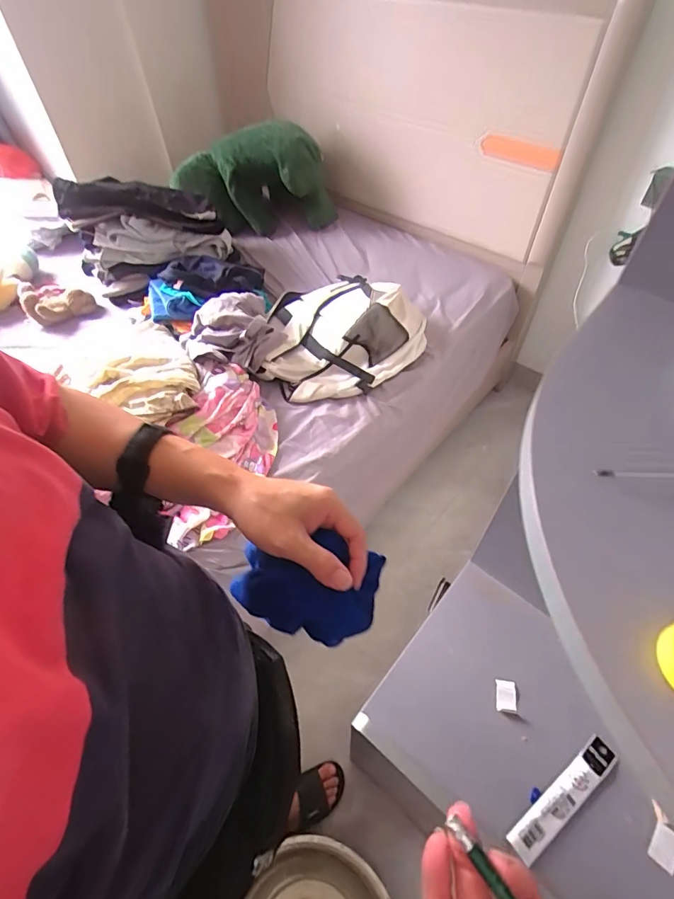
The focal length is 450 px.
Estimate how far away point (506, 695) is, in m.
0.555
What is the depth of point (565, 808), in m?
0.491
